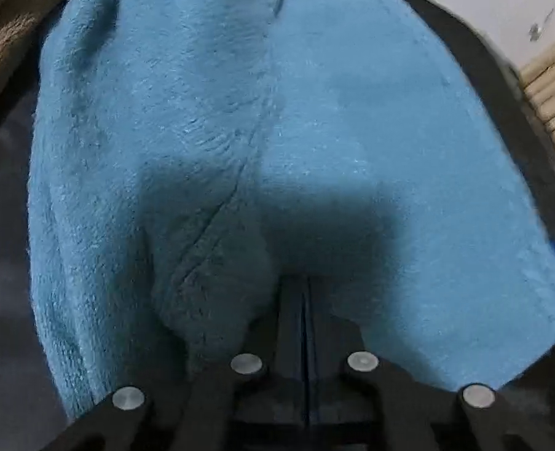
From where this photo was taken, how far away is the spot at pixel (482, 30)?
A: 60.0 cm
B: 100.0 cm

B

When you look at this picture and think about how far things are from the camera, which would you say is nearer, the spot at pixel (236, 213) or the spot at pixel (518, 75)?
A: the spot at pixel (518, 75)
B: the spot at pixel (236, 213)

B

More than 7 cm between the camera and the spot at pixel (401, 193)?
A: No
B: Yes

B

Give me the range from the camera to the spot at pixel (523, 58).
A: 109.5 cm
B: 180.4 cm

A

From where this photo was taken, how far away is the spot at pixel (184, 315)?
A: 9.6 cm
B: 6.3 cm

A

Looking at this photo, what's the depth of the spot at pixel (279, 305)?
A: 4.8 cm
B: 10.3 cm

B

